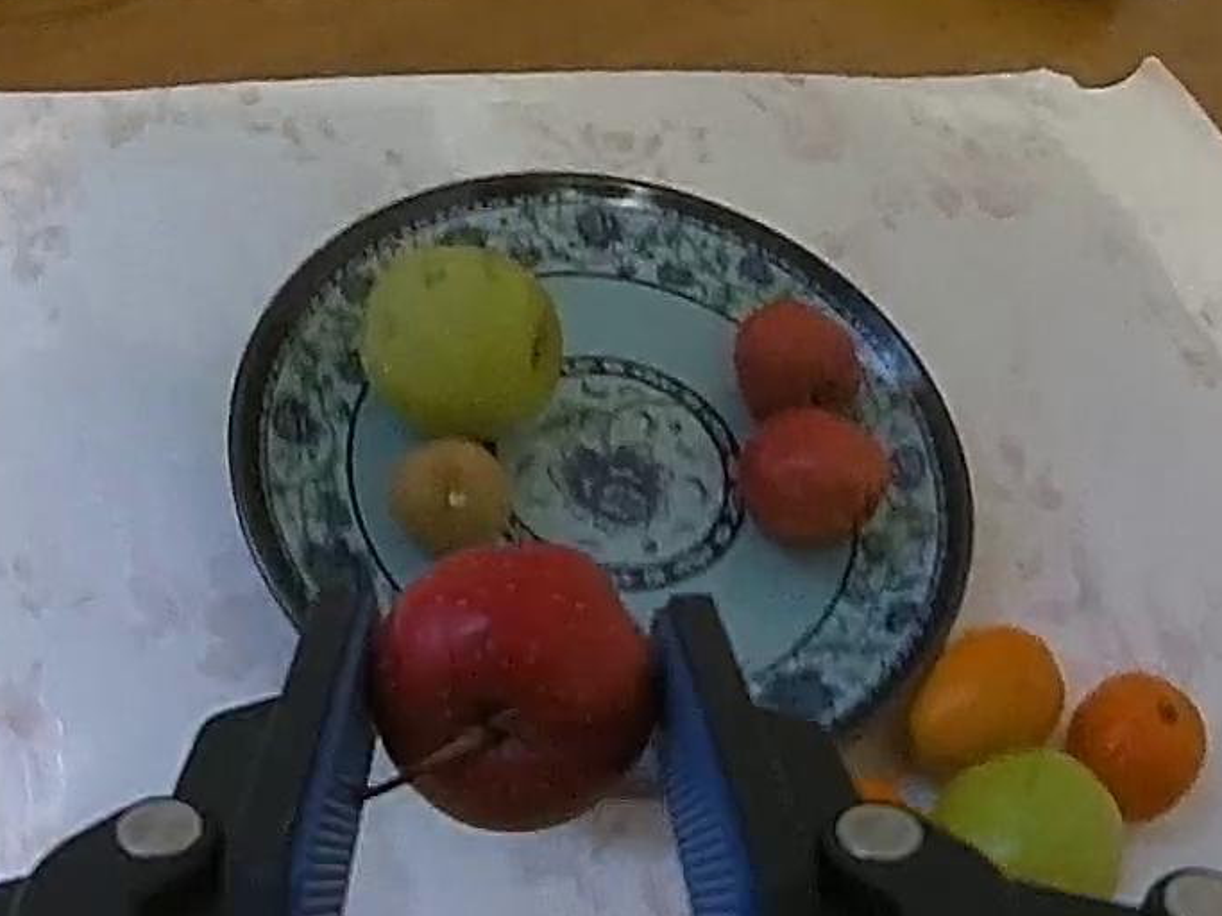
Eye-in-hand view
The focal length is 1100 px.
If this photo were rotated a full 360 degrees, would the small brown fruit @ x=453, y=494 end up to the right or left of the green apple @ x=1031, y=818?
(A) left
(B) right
(A) left
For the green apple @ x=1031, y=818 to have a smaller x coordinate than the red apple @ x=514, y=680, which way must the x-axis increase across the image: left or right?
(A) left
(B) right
(A) left
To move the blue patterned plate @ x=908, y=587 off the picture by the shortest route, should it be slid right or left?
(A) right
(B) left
(A) right
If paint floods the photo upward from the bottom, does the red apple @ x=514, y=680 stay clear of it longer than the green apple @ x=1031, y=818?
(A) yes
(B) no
(A) yes
